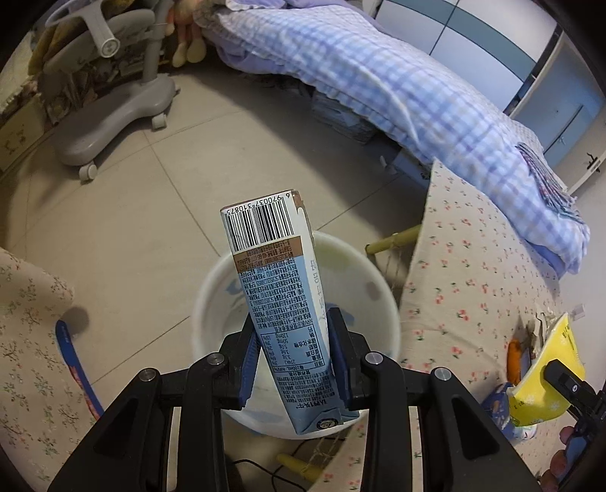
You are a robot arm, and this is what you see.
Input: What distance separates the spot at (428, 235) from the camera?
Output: About 25.5 cm.
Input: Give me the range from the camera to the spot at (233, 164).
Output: I'd say 63.5 cm.
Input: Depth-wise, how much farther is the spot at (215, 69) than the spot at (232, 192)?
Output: Roughly 33.0 cm.
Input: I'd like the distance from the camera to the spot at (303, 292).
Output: Maybe 8.3 cm.
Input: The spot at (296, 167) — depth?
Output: Its depth is about 68.0 cm.
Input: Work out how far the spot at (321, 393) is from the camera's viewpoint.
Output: Estimated at 8.4 cm.
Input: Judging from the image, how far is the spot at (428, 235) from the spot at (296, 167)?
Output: Roughly 51.8 cm.
